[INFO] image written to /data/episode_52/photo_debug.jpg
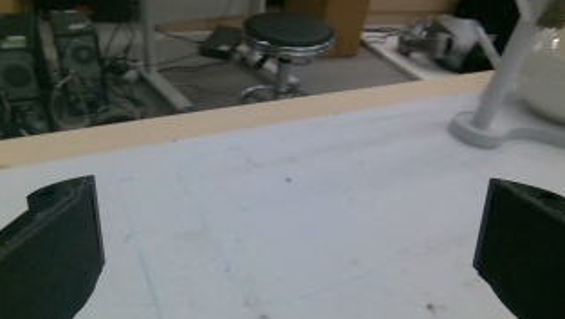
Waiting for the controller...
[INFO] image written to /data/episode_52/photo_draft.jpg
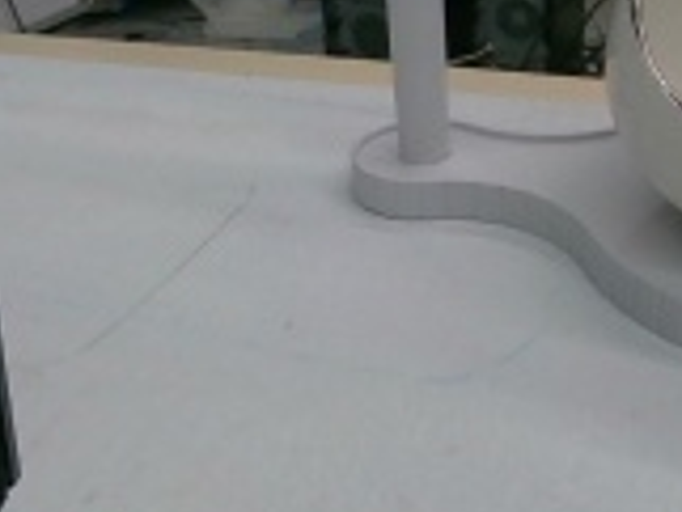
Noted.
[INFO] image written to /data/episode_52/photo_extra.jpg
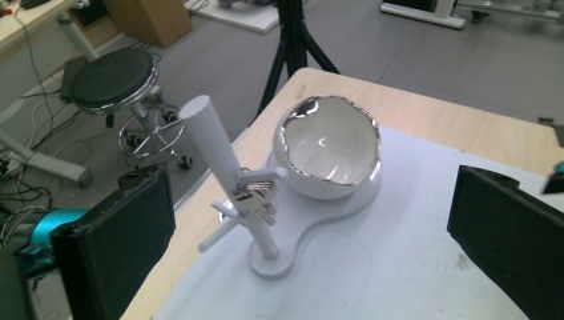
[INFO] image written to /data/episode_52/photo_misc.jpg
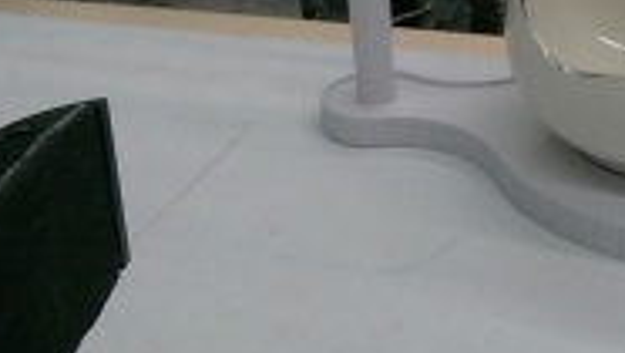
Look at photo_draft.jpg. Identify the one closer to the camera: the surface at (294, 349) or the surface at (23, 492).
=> The surface at (23, 492)
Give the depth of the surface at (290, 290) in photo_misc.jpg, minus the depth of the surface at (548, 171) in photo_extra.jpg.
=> -11.6 cm
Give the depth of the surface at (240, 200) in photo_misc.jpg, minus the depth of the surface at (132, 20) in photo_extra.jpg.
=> -161.8 cm
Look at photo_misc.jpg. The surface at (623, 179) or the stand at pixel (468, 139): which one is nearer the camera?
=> The surface at (623, 179)
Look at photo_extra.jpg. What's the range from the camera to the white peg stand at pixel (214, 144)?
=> 17.9 cm
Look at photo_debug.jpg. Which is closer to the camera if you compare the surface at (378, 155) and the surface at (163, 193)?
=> The surface at (163, 193)
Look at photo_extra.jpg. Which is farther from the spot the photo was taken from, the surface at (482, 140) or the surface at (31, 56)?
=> The surface at (31, 56)
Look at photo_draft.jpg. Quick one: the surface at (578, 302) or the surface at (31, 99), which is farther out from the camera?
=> The surface at (31, 99)
